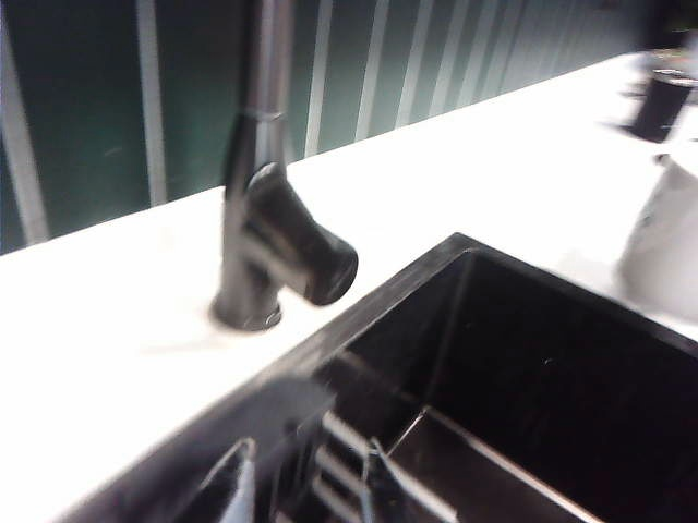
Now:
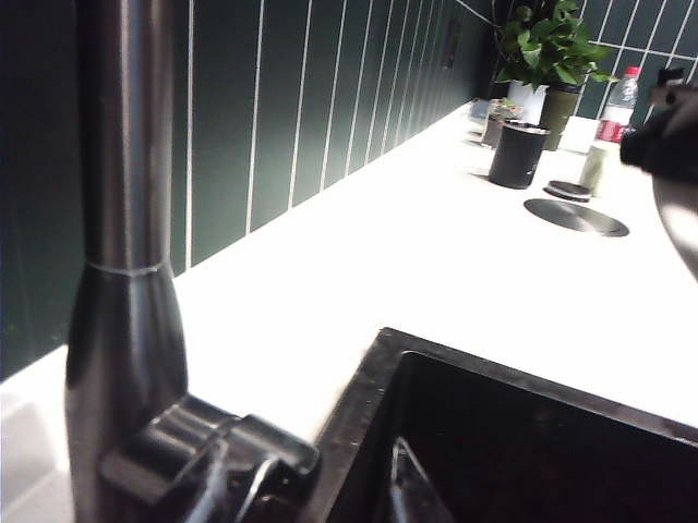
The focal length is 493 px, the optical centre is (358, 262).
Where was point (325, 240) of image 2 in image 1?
[432, 161]
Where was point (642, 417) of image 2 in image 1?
[667, 336]
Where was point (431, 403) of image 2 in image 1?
[483, 295]
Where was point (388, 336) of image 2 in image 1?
[458, 236]
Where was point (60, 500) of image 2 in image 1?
[210, 276]
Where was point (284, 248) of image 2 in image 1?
[390, 159]
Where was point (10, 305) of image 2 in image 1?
[196, 148]
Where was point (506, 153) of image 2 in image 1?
[647, 103]
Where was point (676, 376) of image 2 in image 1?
out of view
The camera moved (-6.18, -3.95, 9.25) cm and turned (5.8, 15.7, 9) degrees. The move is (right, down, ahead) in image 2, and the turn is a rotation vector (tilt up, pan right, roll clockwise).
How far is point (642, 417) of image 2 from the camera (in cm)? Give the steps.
Match in image 1: (667, 336)
Lens distortion: small
Without the rotation = (667, 336) rotated by (-5.8, -15.7, -9) degrees = (516, 341)
Shift in x = 516 - 642 = -126 px
Pixels from centre = 516 - 358 = 158 px
Depth = (focal length · move right - pixels from centre · move ahead) / shift = (493 · (-6.18) - 158 · 9.25) / (-126) = (-3046.74 - 1461.5) / (-126) = -4508.24 / (-126) = 35.8 cm
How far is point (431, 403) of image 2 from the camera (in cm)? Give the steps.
Match in image 1: (483, 295)
Lens distortion: small
Without the rotation = (483, 295) rotated by (-5.8, -15.7, -9) degrees = (354, 335)
Shift in x = 354 - 431 = -77 px
Pixels from centre = 354 - 358 = -4 px
Depth = (focal length · move right - pixels from centre · move ahead) / shift = (493 · (-6.18) - (-4) · 9.25) / (-77) = (-3046.74 - (-37)) / (-77) = -3009.74 / (-77) = 39.1 cm
